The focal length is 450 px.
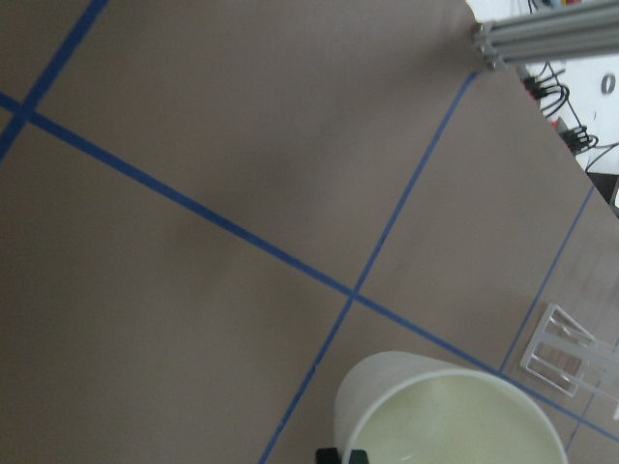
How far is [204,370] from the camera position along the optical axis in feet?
1.680

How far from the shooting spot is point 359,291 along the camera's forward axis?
0.602 metres

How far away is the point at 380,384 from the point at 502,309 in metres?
0.709

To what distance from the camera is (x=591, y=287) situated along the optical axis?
3.119ft

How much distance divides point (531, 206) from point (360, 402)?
70.3cm

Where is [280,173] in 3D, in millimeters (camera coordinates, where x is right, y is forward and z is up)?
(-32, 494, 67)

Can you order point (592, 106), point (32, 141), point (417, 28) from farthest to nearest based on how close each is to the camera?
point (592, 106)
point (417, 28)
point (32, 141)

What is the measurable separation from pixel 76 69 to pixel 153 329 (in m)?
0.255

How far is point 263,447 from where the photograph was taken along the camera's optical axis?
1.957 ft

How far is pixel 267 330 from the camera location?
0.543 meters

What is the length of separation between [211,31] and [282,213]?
0.198 metres

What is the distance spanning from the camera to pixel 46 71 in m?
0.358

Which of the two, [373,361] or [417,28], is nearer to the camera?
[373,361]

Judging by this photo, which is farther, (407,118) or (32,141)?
(407,118)

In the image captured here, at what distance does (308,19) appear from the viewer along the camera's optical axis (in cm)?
46.3

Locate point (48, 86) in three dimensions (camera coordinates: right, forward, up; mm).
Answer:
(-210, 361, 120)

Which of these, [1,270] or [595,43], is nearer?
[1,270]

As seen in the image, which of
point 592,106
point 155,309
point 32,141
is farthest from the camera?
point 592,106

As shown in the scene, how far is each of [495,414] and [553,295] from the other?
2.646 feet

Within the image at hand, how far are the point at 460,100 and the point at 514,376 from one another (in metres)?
0.536

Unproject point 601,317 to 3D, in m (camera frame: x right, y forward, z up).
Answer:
(0.661, 1.018, -0.188)

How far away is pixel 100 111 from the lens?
0.386 metres

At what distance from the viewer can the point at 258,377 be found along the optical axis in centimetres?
55.7
